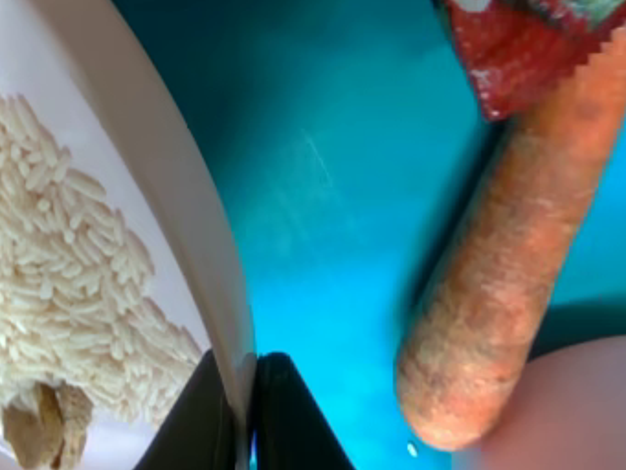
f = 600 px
the orange carrot stick width (real): 2.0 centimeters
the orange carrot stick/the white plate at x=118, y=138 farther from lens: the orange carrot stick
